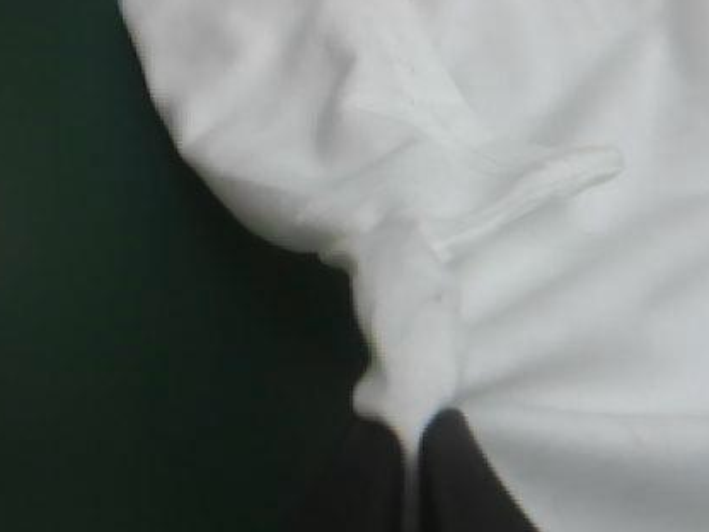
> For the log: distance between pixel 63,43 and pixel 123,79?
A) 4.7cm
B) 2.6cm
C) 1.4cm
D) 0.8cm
B) 2.6cm
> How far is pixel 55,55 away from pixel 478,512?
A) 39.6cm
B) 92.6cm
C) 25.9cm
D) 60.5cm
C) 25.9cm
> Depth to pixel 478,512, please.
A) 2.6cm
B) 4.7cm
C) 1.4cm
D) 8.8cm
D) 8.8cm
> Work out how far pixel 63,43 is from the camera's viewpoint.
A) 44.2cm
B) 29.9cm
B) 29.9cm
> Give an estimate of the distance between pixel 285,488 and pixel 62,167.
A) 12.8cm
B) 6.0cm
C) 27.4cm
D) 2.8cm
A) 12.8cm
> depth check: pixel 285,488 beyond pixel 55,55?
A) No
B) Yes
A) No
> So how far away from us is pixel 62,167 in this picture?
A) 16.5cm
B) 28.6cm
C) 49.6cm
B) 28.6cm
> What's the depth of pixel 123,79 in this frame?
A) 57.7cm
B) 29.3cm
B) 29.3cm
